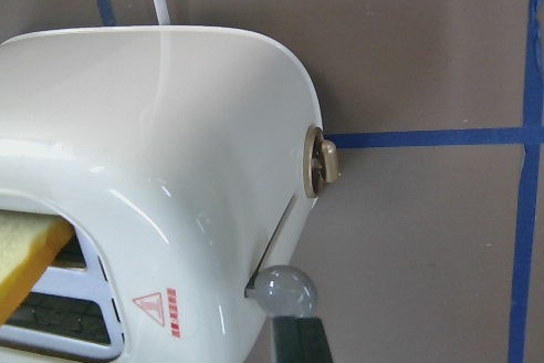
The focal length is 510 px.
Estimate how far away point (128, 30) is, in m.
0.297
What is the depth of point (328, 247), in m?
0.358
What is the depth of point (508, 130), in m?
0.283
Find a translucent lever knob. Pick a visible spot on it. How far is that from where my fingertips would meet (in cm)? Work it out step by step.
Where the fingertips would meet: at (296, 349), depth ≈ 16.0 cm
Translucent lever knob: at (284, 290), depth ≈ 19.0 cm
Forward = object depth − fingertip depth = 19.0 − 16.0 = 3.0 cm
Right of the fingertips ≈ -0.2 cm
Down from the fingertips ≈ -1.1 cm
Total distance = √(forward² + right² + down²) = √(3.0² + (-0.2)² + (-1.1)²) = 3.2 cm
